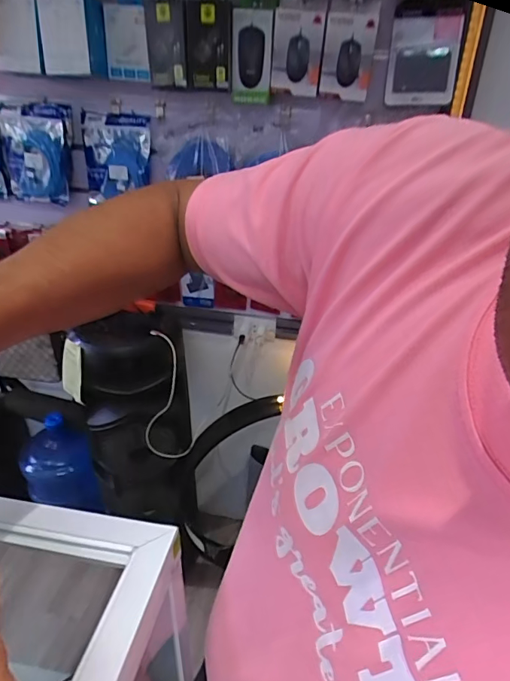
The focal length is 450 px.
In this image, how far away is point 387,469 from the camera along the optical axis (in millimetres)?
210

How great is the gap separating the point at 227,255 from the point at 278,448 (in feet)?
0.488

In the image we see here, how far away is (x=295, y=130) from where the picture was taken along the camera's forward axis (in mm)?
995

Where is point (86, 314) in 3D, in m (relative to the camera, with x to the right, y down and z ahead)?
(-0.131, -0.020, 0.352)

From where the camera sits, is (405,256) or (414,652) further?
(405,256)

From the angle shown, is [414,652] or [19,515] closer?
[414,652]

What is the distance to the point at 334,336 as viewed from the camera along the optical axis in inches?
10.57

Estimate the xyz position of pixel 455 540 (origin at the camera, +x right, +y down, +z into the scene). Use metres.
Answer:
(0.080, 0.080, 0.179)

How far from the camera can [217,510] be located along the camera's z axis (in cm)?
166.5

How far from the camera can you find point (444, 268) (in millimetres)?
230

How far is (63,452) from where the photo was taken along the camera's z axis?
1380mm

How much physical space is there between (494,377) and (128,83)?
101.6cm

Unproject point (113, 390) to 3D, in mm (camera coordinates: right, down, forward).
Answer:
(-321, 114, 1031)

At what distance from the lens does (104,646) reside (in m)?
0.311

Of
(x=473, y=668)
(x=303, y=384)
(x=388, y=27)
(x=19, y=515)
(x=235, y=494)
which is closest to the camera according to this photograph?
(x=473, y=668)

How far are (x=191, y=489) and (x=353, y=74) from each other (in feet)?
3.386

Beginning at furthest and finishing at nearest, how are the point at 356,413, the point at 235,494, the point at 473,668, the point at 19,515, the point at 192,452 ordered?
the point at 235,494 > the point at 192,452 > the point at 19,515 > the point at 356,413 > the point at 473,668

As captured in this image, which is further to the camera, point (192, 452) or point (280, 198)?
point (192, 452)

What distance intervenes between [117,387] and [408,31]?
0.926m

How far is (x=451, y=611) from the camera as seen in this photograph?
0.579 ft

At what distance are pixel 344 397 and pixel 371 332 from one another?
39mm

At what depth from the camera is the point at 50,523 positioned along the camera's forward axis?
0.401 metres

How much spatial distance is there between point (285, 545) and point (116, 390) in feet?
2.727
